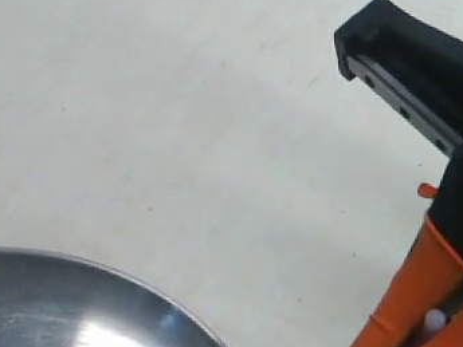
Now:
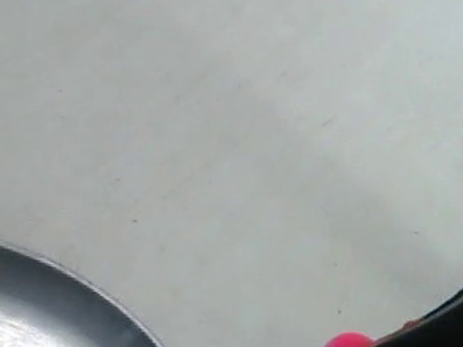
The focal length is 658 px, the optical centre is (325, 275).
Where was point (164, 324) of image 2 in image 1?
[192, 295]
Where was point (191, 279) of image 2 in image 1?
[209, 251]
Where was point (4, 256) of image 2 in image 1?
[42, 263]
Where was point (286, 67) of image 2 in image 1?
[266, 37]
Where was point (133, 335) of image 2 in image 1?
[164, 309]
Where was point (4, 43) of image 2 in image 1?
[7, 79]
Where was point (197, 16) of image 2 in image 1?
[173, 10]
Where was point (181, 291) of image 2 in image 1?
[202, 263]
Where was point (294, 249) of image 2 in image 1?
[301, 206]
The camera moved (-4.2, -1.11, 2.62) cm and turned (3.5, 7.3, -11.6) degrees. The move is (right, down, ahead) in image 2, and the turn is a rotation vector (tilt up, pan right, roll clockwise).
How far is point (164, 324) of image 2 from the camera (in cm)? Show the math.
Match in image 1: (192, 295)
Lens distortion: small
Without the rotation = (192, 295) rotated by (-3.5, -7.3, 11.6) degrees = (97, 300)
Parallax in x = 97 - 164 = -67 px
Pixels from centre = 97 - 325 = -228 px
Depth = (focal length × move right - pixels from centre × move ahead) / parallax = (658 × (-4.2) - (-228) × 2.62) / (-67) = (-2763.6 - (-597.36)) / (-67) = -2166.24 / (-67) = 32.3 cm
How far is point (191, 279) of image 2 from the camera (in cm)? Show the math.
Match in image 1: (209, 251)
Lens distortion: small
Without the rotation = (209, 251) rotated by (-3.5, -7.3, 11.6) degrees = (124, 259)
Parallax in x = 124 - 191 = -67 px
Pixels from centre = 124 - 325 = -201 px
Depth = (focal length × move right - pixels from centre × move ahead) / parallax = (658 × (-4.2) - (-201) × 2.62) / (-67) = (-2763.6 - (-526.62)) / (-67) = -2236.98 / (-67) = 33.4 cm
